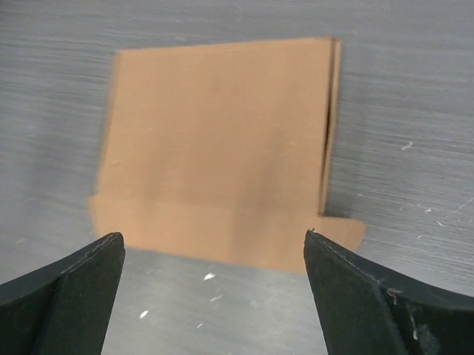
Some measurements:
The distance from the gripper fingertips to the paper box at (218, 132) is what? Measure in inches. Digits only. 8.2
